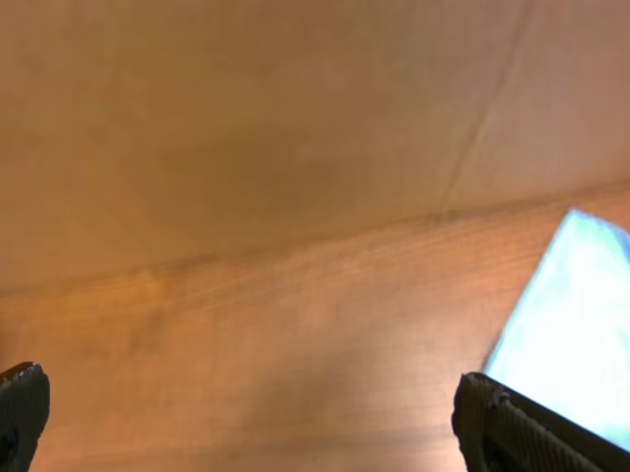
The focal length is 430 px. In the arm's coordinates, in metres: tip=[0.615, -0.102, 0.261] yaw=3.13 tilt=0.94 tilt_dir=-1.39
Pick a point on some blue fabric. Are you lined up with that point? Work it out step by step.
Blue fabric: pixel (582, 355)
Going straight down, the gripper lands at: (338, 429)
Gap right in the image ≈ 0.172 m
Gap up in the image ≈ 0.046 m
Image right, in the arm's axes = (cos(yaw), sin(yaw)) = (cos(3.13), sin(3.13)) = (-1.000, 0.012)
Image up, in the arm's axes = (-sin(yaw), cos(yaw)) = (-0.012, -1.000)
Move = gap right * image right + gap up * image up = 0.172 * (-1.000, 0.012) + 0.046 * (-0.012, -1.000) = (-0.173, -0.044) m
New position = tip + move = (0.615, -0.102) + (-0.173, -0.044) = (0.442, -0.146) m
Distance to move = sqrt((-0.173)^2 + (-0.044)^2) = 0.179 m
Lined up (within 0.02 m)? 0.179 >= 0.02, so no
